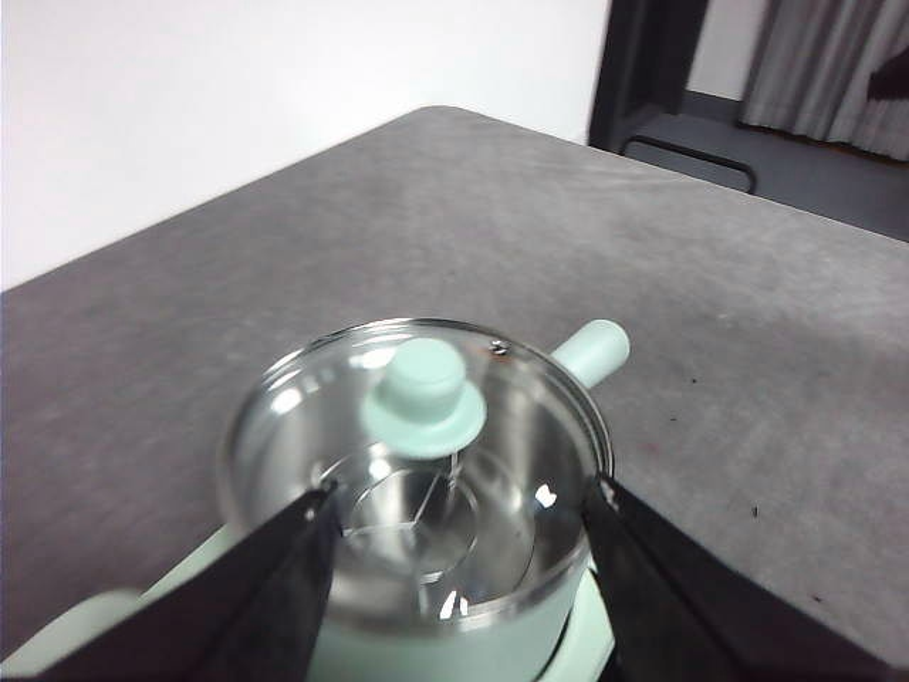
> Along the gripper's pointing direction, how far is the fingertip plane from the small steamer at [426, 490]?
179 mm
> How should I move, left or right, to get my gripper in line with the small steamer at [426, 490]?
left
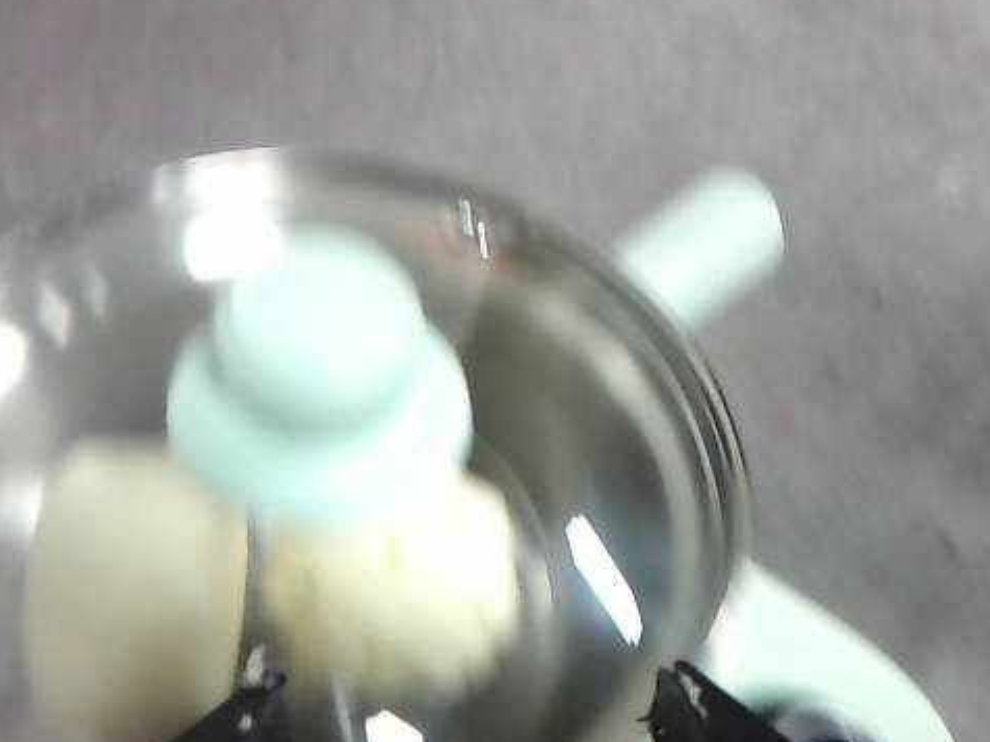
> Along the gripper's pointing direction, how far is the fingertip plane from the green knob at [319, 377]?
28 mm
> How should I move, left or right, to get my gripper in line with the green knob at [319, 377]?
left
